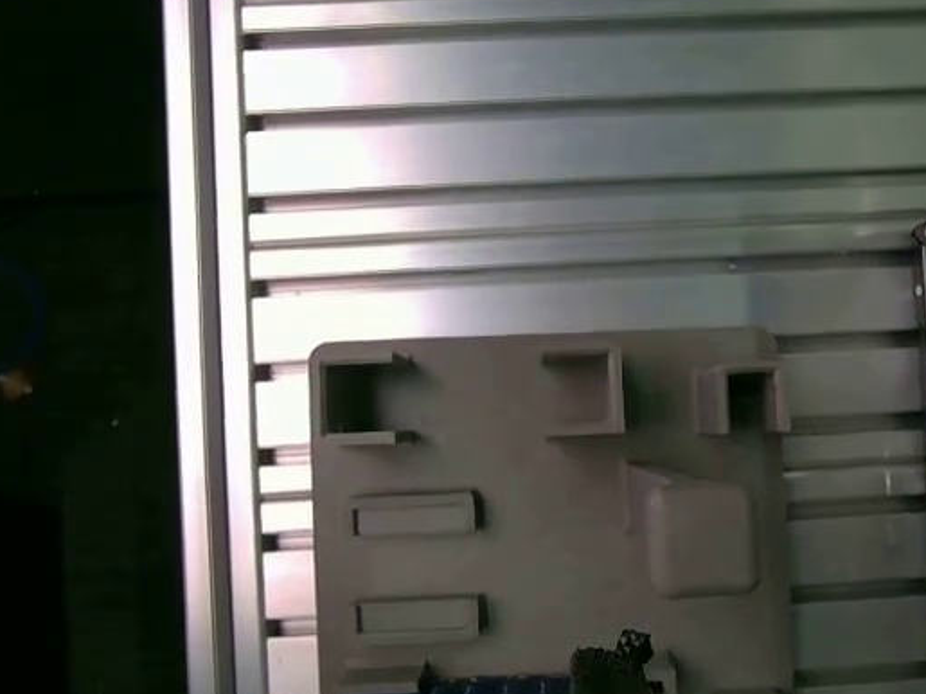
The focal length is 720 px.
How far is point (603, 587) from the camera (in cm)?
32.7
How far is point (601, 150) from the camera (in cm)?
34.1
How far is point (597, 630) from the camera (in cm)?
32.6
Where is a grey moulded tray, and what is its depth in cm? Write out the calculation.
Location: (531, 497)
Edge pixels: (315, 557), (783, 539)
Span in pixels = sqrt((783 - 315)^2 + (557 - 539)^2) = 468 px
True span: about 21.7 cm
Depth = focal length * true span / span in pixels = 720 * 21.7 / 468 = 33.4 cm
